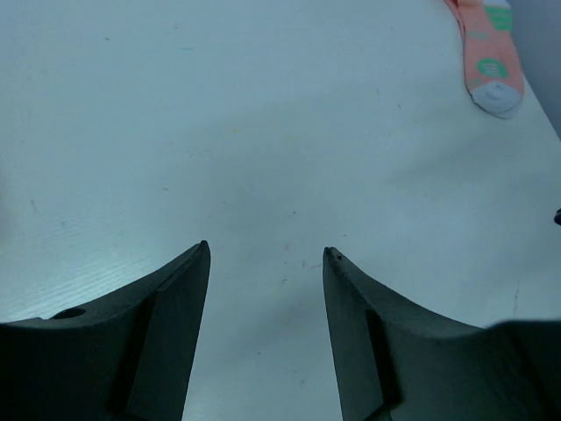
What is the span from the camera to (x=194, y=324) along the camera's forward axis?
126 millimetres

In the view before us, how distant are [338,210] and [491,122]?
0.30 metres

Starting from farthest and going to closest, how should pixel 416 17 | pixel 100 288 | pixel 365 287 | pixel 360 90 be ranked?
pixel 416 17 > pixel 360 90 > pixel 100 288 > pixel 365 287

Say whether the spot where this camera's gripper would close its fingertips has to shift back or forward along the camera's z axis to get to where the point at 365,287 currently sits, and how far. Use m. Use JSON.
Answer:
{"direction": "back", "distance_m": 0.052}

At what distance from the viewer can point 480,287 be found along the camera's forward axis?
44.8cm

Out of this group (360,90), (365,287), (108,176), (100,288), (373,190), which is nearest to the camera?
(365,287)

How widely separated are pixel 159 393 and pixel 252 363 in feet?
0.93

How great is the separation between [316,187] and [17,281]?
0.32 meters

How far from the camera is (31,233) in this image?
330mm

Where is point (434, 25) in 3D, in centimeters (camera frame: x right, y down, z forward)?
(24.7, -29.7, 54.0)

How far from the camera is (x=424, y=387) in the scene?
0.05 m

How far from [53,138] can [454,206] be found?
494 millimetres

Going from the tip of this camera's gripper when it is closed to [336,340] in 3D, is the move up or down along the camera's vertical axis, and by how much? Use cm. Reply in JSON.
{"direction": "down", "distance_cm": 2.6}

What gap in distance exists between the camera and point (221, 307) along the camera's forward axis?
35.9 cm

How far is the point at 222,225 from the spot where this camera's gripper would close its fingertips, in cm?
23.7

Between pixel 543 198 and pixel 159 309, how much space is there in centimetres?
60.8

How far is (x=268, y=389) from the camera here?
0.35 m

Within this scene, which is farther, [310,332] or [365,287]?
[310,332]

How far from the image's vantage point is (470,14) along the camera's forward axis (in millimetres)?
548

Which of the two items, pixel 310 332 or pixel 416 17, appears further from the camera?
pixel 416 17

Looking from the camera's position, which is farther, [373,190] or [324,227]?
[373,190]

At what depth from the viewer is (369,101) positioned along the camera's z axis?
471mm

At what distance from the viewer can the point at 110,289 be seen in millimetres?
336

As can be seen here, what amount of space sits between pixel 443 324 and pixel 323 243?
335 millimetres

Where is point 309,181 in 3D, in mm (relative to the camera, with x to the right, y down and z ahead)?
(37, -37, 419)

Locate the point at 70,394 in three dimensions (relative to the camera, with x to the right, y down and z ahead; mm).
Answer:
(-35, 31, 58)

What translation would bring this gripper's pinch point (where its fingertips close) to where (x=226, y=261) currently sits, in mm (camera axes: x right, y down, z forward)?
(-51, 35, 222)
